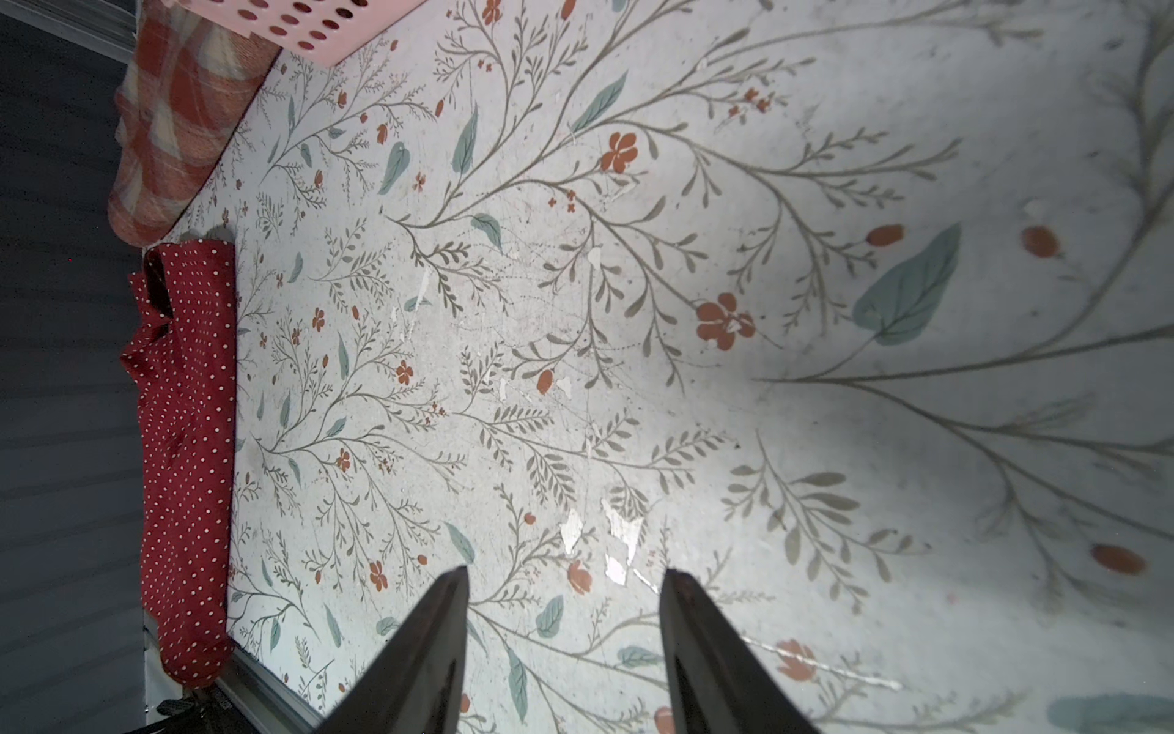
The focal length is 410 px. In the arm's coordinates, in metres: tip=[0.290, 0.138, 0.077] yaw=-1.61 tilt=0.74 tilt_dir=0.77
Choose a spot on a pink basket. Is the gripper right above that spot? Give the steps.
Pink basket: at (324, 29)
Spot straight below the gripper: (679, 510)
Offset right in the image ≈ -0.208 m
Offset up in the image ≈ 0.240 m
Image right, in the arm's axes = (cos(yaw), sin(yaw)) = (cos(-1.61), sin(-1.61)) = (-0.039, -0.999)
Image up, in the arm's axes = (-sin(yaw), cos(yaw)) = (0.999, -0.039)
Move = offset right × image right + offset up × image up = -0.208 × (-0.039, -0.999) + 0.240 × (0.999, -0.039) = (0.248, 0.198) m
New position = tip + move = (0.290, 0.138) + (0.248, 0.198) = (0.538, 0.336) m
Distance to move = √(0.248² + 0.198²) = 0.317 m
Lined up (within 0.02 m)? 0.317 ≥ 0.02, so no
